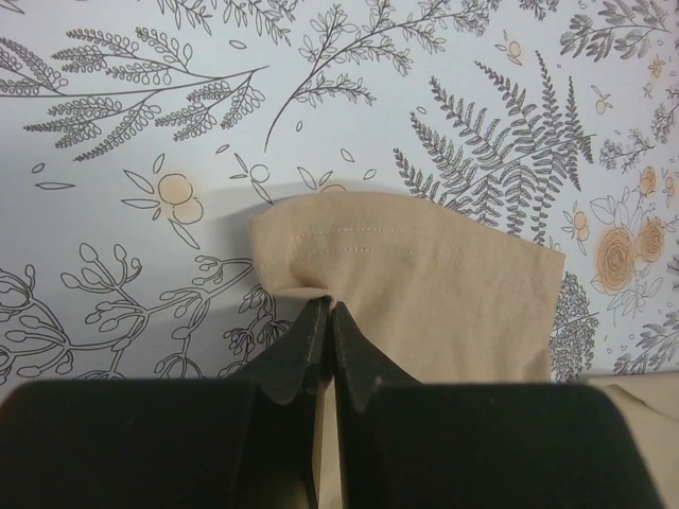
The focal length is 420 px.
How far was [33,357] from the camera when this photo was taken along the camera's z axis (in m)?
0.120

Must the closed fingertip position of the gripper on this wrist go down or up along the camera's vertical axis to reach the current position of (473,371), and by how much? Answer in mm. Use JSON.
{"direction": "down", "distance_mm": 36}

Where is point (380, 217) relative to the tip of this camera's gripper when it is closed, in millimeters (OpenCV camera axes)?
(21, -34, 17)

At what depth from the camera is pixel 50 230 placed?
120 mm

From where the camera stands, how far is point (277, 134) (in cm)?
14.9

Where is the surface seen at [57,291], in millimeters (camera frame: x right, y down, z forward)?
(-81, 10, 122)

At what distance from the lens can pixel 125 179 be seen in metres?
0.128

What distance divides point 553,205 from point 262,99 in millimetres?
163

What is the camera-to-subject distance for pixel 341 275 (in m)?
0.159

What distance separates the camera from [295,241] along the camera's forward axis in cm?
15.2

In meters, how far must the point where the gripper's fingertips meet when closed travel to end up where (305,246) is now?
0.024

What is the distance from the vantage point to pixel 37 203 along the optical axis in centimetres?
11.8

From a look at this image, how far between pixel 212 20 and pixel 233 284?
8.9 cm

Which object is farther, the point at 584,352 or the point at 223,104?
the point at 584,352

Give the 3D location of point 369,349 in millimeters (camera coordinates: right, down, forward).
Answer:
(9, 21, 96)

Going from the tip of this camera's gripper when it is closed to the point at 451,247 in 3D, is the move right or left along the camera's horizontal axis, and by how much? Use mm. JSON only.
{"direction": "right", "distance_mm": 55}

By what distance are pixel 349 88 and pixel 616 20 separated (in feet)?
0.613

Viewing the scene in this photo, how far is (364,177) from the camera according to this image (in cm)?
16.7

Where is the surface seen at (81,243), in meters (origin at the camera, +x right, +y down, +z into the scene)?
(-0.075, -0.005, 0.124)

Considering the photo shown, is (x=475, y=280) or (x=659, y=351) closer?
(x=475, y=280)

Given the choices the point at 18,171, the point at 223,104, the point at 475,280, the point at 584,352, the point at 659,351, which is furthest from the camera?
the point at 659,351

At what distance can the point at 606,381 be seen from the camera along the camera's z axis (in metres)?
0.248

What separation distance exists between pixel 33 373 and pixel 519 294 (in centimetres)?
20.3

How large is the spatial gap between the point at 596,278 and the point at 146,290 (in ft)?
0.790

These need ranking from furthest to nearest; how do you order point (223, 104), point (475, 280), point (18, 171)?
point (475, 280) > point (223, 104) > point (18, 171)

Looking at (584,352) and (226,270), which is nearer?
(226,270)

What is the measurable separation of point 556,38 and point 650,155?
0.355 ft
